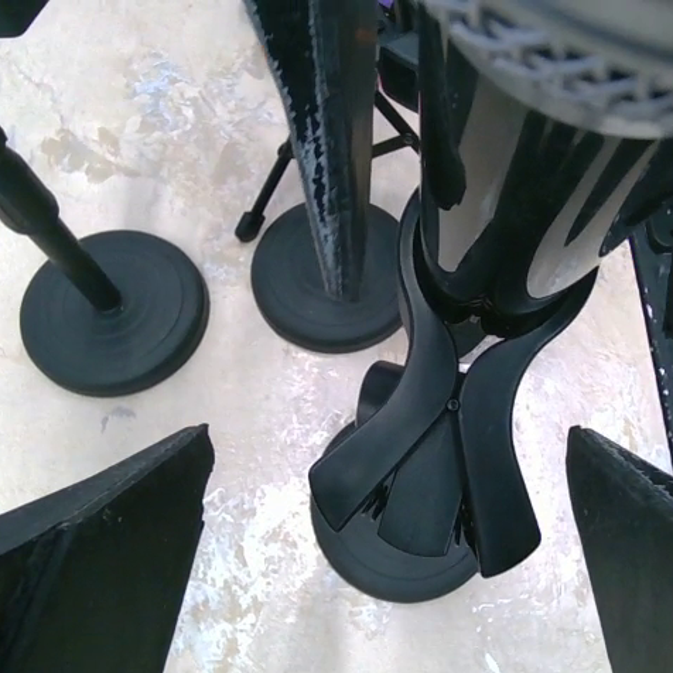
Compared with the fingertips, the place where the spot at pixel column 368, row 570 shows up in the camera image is lower.
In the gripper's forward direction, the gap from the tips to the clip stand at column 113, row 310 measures 17.9 centimetres.
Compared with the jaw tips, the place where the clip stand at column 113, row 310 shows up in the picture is higher.
